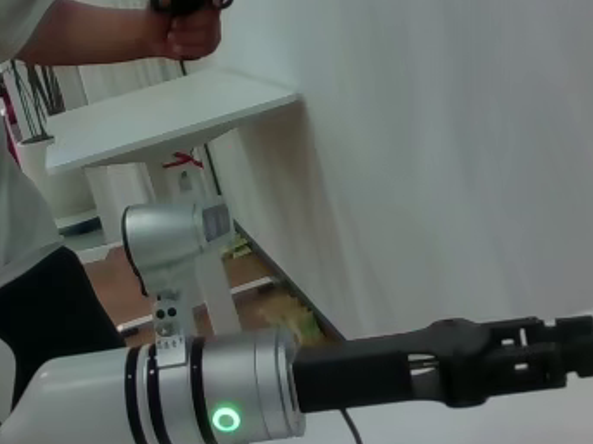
**Quick one: depth of the point at (502, 50)? I need it in feet. Just the number.**
3.9

**Can you tell how much farther the camera is from the point at (318, 128) than from the point at (23, 443)? I need it in feet. Just the number.**
5.1

**Is the point at (580, 151) nearer to the camera than the point at (346, 277), or the other way round?**
point at (580, 151)

**What is the distance between the point at (502, 50) and the point at (346, 277), measured point to point? I need it in feet. Just the number.**
3.5

